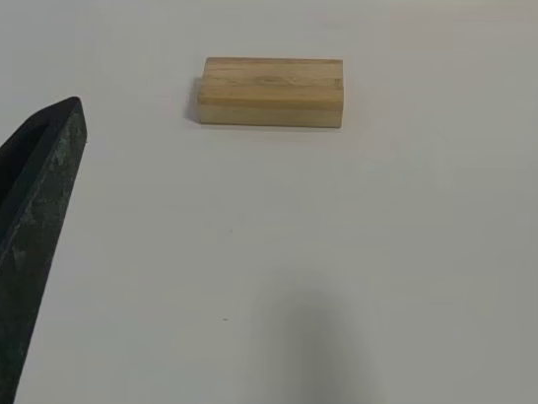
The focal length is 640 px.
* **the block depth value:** 27.4 centimeters
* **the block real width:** 3.1 centimeters
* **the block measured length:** 6.2 centimeters
